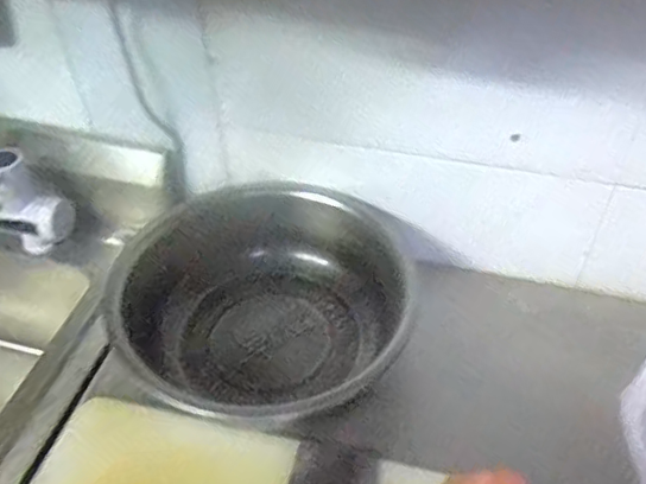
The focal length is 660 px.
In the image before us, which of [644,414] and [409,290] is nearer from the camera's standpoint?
[644,414]

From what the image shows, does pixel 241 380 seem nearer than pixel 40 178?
Yes

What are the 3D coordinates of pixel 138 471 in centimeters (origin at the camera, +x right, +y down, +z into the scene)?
(-18.5, 23.1, 67.2)

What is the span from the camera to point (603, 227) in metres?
0.808

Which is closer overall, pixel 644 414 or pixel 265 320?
pixel 644 414

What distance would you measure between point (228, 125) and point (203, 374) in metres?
0.334

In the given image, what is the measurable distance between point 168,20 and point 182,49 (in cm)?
4.0

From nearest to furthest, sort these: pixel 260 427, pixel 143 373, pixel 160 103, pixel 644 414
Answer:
pixel 644 414
pixel 260 427
pixel 143 373
pixel 160 103

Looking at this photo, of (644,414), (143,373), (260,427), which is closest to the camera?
(644,414)

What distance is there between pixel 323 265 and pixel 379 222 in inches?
3.83

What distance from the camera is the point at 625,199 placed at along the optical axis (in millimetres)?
793

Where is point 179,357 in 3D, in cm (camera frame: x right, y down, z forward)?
(-17.3, 14.0, 80.9)

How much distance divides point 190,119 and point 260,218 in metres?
0.171

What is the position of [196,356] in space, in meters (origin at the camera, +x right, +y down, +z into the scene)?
(-0.154, 0.140, 0.813)

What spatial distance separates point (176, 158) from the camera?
3.049 ft

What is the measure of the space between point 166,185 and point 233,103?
0.529 ft

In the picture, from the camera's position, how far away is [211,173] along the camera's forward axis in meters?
0.936

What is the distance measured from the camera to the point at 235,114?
89.7 cm

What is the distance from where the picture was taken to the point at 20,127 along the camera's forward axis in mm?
913

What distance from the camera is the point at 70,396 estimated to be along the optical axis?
2.596 feet

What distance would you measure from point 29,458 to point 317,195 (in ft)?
1.445

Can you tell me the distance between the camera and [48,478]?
689 millimetres

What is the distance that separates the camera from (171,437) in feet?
2.247
